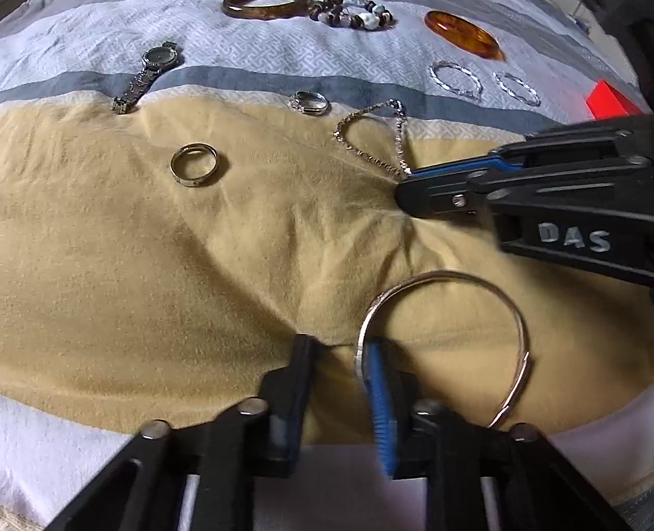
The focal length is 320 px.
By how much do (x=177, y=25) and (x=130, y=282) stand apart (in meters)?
0.208

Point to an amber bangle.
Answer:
[463,35]

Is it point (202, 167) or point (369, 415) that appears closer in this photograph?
point (369, 415)

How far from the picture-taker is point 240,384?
93mm

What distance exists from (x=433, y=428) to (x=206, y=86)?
178 millimetres

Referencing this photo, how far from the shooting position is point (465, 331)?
10.3cm

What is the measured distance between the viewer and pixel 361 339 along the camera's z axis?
104 millimetres

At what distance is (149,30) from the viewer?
0.551 feet

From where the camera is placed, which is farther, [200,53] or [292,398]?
[200,53]

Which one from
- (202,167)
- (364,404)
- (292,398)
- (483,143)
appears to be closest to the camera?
(292,398)

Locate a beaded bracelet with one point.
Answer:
(354, 14)

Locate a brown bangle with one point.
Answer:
(266, 3)

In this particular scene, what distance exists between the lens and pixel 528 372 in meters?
0.099

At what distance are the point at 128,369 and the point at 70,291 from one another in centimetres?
3.9

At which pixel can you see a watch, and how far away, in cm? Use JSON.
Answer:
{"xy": [146, 74], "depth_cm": 14.5}

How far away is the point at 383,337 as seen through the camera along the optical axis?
0.104 metres

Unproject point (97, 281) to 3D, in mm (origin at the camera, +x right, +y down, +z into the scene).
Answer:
(-83, 6, 94)

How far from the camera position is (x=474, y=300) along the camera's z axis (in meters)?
0.107

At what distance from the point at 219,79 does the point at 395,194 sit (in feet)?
0.378

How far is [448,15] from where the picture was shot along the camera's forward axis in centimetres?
23.3

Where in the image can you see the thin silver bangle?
(443,275)

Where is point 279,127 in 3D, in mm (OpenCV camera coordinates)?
(-22, -63, 135)
